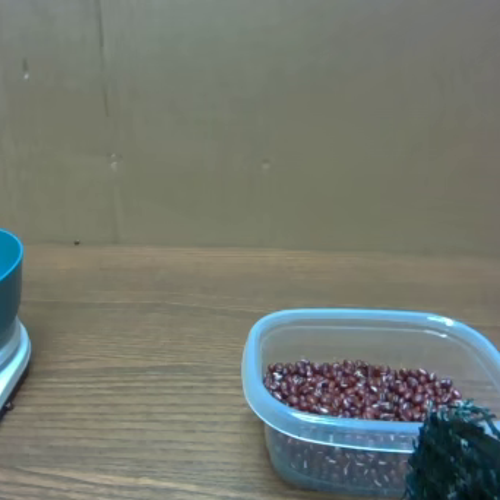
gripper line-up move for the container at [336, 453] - 7.9 cm right and 12.9 cm down
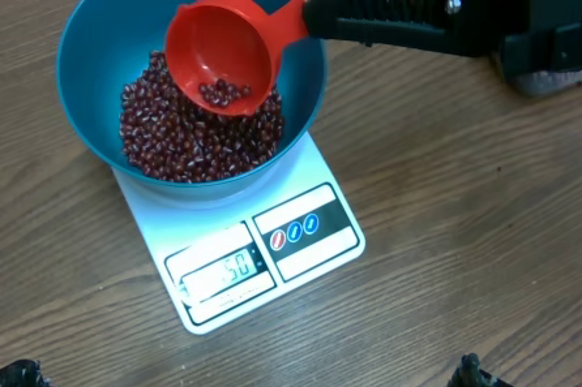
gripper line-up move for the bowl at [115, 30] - 9.6 cm left and 7.1 cm up
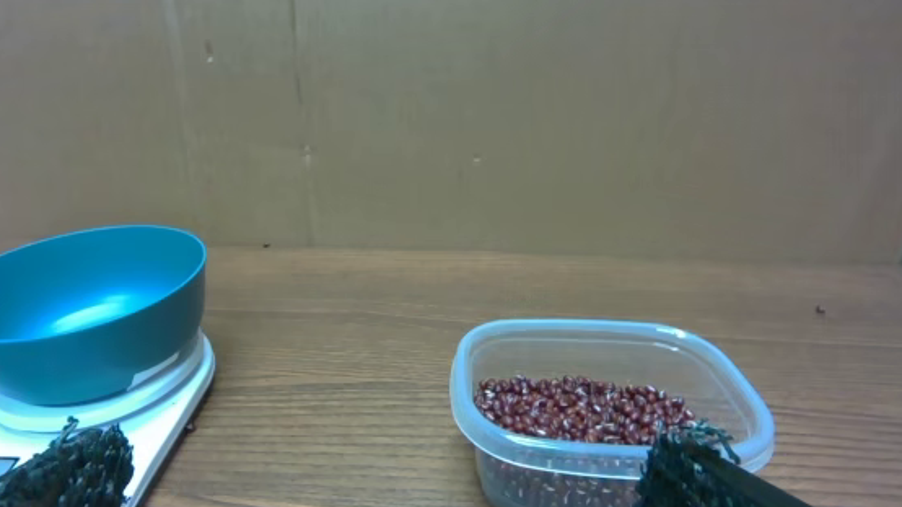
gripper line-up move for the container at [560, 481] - 8.1 cm right and 12.9 cm down
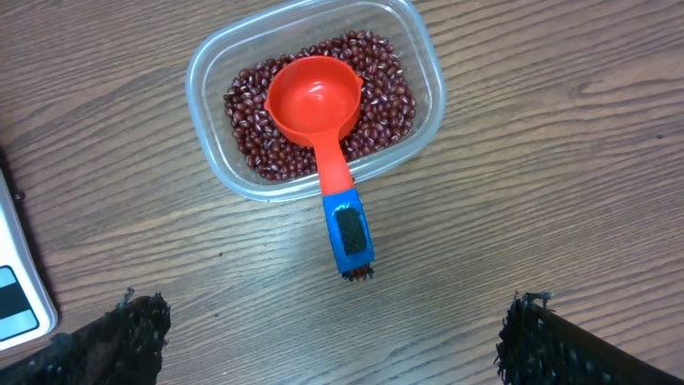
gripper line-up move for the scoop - 1.9 cm left and 3.2 cm up
